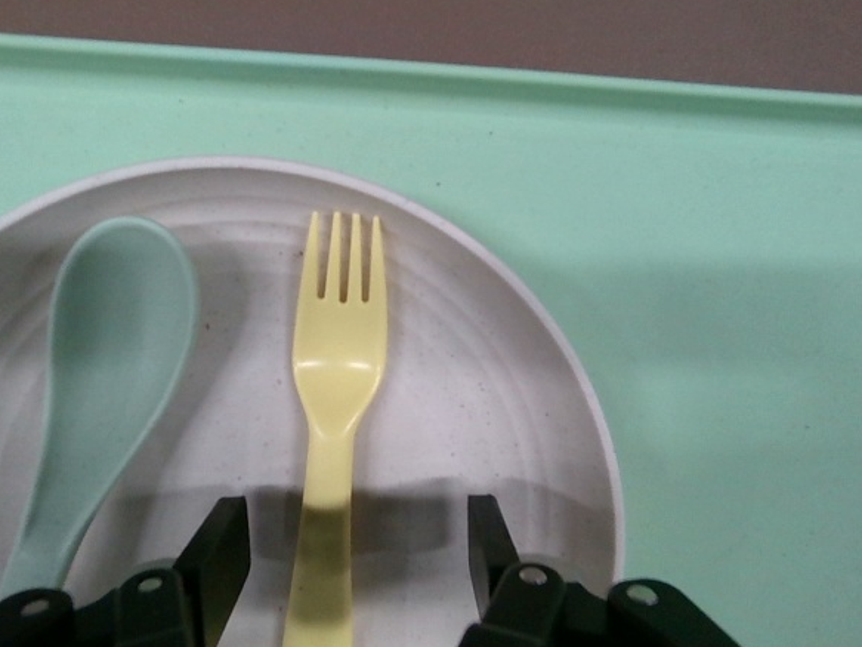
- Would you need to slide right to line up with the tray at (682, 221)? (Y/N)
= Y
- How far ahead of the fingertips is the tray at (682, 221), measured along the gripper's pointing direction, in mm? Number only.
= 21
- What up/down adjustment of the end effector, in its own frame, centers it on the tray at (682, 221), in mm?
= up 86
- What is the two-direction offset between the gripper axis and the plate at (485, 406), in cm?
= right 3.8, up 3.0
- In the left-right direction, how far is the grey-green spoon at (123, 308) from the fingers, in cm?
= left 6.4
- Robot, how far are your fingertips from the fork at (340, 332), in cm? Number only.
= 5.4
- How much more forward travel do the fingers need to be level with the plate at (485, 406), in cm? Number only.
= 1.2
